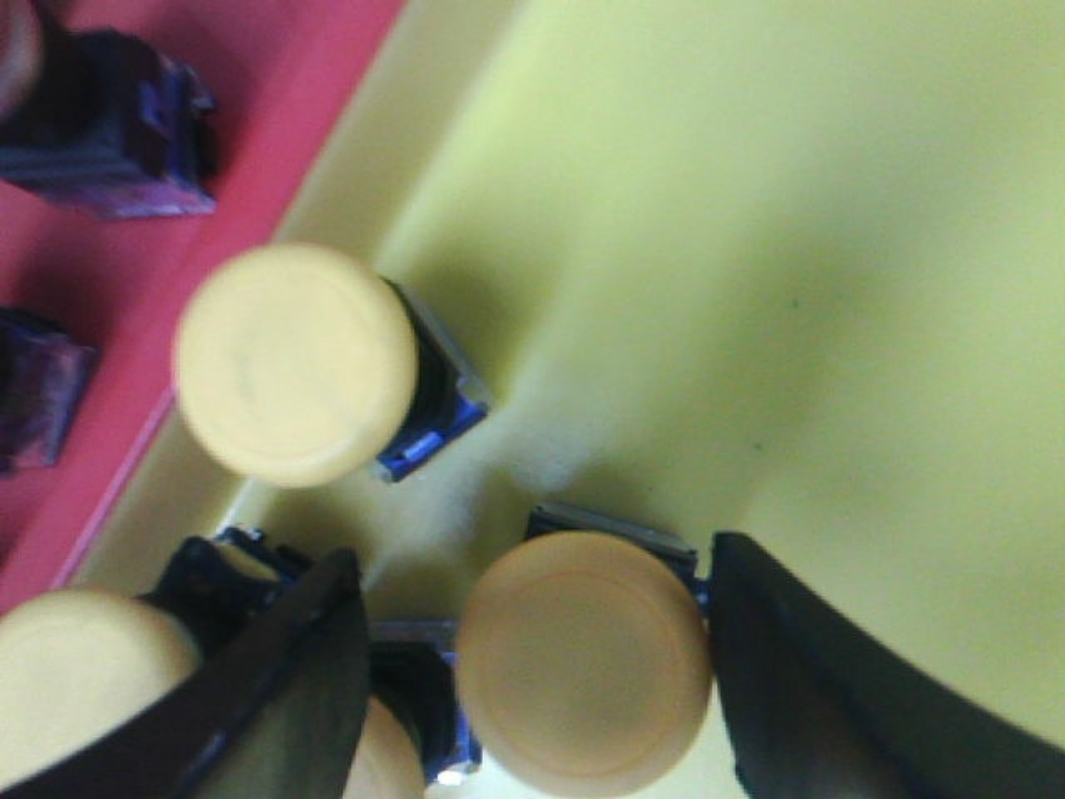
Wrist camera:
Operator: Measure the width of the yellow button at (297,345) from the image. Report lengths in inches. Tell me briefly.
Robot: The yellow button at (297,345) is approximately 1.5 inches in width.
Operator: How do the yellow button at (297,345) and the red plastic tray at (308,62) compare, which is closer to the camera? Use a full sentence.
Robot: Between the yellow button at (297,345) and the red plastic tray at (308,62), the one that comes first in depth is the yellow button.
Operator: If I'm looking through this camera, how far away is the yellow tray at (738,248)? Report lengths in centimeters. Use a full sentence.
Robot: The distance between the lens and the yellow tray at (738,248) is 19.5 centimeters.
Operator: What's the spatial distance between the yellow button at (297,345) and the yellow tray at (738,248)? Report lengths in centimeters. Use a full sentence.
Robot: A string stretched from the yellow button at (297,345) to the yellow tray at (738,248) would measure 11.3 centimeters.
